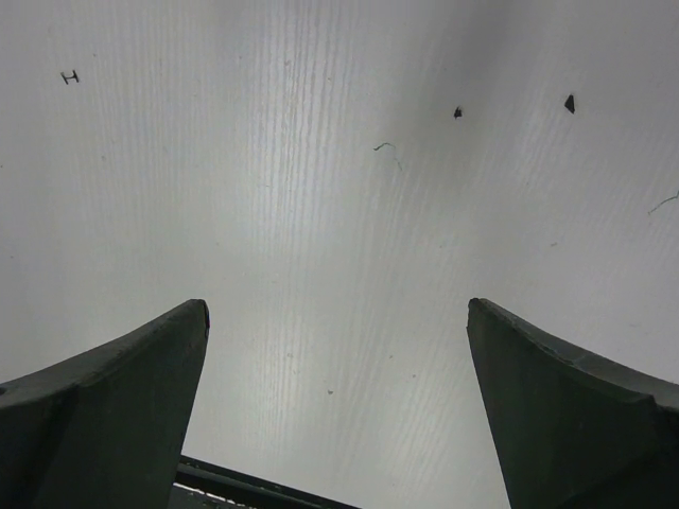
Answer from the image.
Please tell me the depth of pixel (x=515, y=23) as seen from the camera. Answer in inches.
7.6
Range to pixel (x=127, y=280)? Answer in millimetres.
315
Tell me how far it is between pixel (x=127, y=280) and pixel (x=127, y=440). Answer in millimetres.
245
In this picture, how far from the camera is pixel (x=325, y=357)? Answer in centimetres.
30.9
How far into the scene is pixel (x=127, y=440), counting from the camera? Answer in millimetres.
94
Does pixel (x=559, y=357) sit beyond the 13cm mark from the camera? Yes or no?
No
